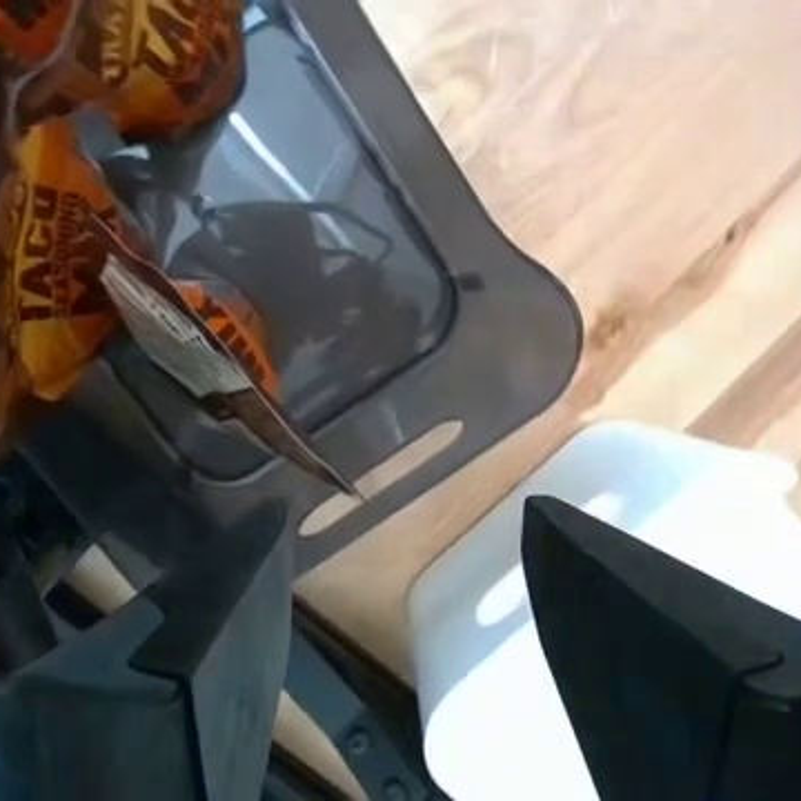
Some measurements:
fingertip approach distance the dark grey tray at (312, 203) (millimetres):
165
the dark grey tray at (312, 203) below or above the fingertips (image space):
above
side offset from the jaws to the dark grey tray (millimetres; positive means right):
-17
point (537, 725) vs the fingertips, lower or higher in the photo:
lower
